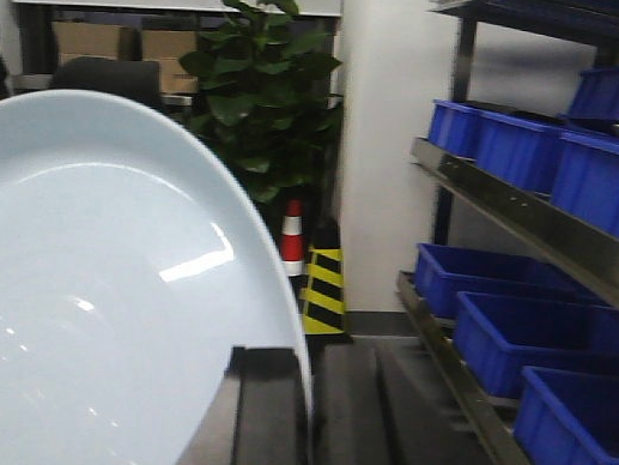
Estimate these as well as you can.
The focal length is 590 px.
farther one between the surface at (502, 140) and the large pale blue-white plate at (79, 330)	surface at (502, 140)
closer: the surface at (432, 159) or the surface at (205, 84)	surface at (432, 159)
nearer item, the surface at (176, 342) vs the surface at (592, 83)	surface at (176, 342)
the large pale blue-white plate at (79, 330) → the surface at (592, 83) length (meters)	2.10
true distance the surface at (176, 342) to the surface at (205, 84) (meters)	2.33
